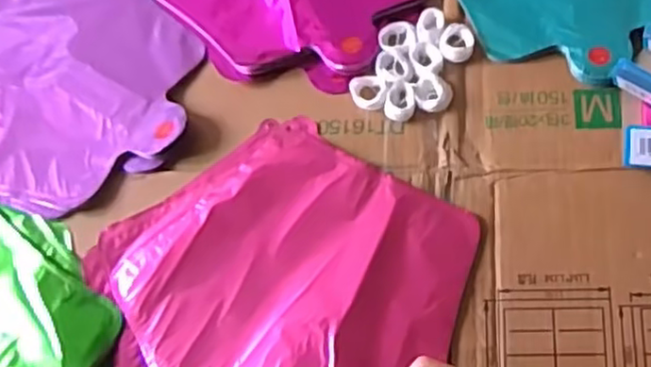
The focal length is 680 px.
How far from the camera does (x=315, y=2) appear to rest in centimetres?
56.2

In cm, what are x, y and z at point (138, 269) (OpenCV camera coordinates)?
(-12.6, 6.2, 49.8)

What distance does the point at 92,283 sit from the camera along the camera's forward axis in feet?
1.646

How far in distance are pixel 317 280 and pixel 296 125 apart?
123 mm

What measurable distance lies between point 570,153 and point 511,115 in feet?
0.170

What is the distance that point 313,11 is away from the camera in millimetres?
557

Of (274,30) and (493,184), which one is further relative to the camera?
(274,30)

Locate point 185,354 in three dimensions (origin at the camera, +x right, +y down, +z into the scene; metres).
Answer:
(-0.091, 0.115, 0.465)

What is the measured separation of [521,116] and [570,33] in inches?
2.93

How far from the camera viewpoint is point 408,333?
432mm

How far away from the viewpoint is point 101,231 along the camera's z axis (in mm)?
520

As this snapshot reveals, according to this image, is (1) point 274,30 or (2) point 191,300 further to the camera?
(1) point 274,30

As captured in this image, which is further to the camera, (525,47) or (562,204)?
(525,47)

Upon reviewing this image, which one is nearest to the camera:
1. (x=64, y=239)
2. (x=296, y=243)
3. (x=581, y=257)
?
(x=581, y=257)

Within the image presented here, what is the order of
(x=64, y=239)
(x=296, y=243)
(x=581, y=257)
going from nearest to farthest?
(x=581, y=257) < (x=296, y=243) < (x=64, y=239)

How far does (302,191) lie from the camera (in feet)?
1.604

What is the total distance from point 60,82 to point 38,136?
0.047 m

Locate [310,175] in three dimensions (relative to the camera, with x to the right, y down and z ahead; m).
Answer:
(-0.008, -0.005, 0.494)

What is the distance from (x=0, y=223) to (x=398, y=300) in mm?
293

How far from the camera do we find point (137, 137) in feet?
1.777

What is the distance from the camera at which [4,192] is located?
0.550 m

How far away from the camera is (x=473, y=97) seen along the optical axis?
499 millimetres

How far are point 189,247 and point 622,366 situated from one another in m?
0.305
